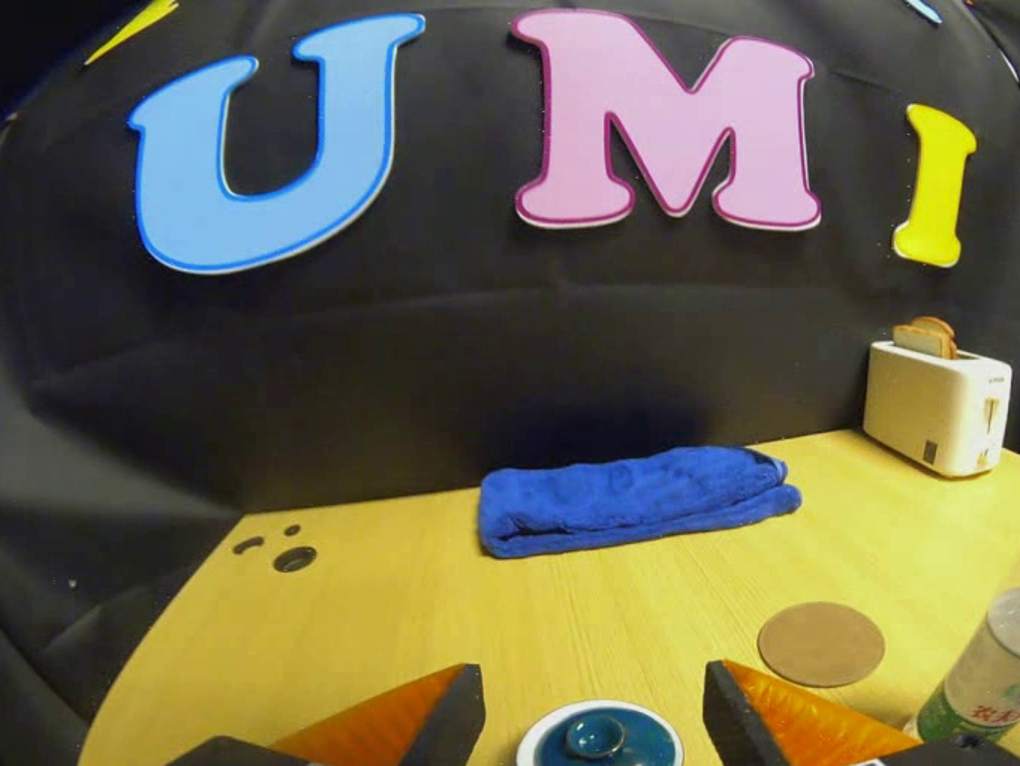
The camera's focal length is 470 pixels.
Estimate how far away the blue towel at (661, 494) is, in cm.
50.2
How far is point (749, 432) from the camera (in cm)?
61.2
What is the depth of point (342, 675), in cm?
29.5
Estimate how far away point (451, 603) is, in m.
0.386
